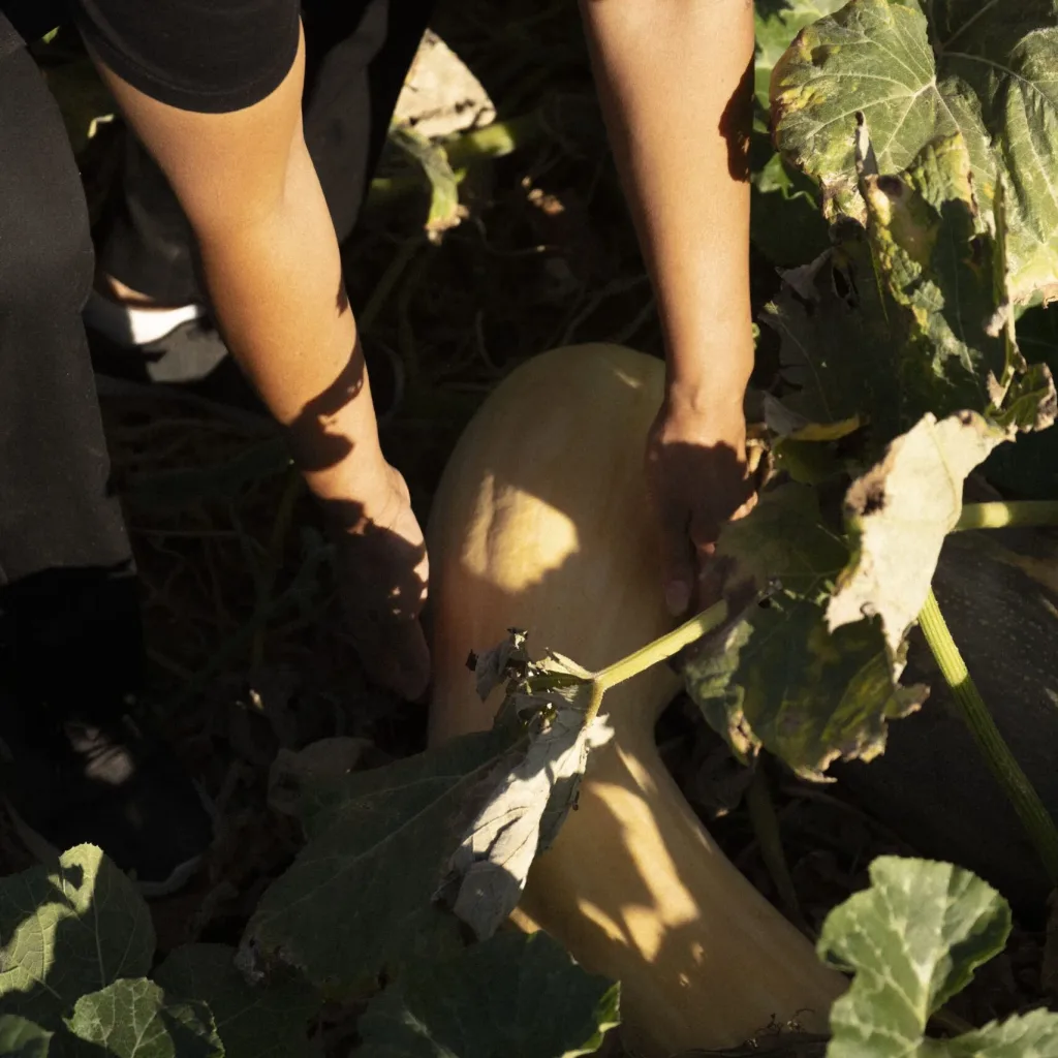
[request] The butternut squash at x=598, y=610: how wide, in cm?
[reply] 16.7 cm
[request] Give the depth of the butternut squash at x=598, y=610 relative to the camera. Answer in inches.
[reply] 56.9 in
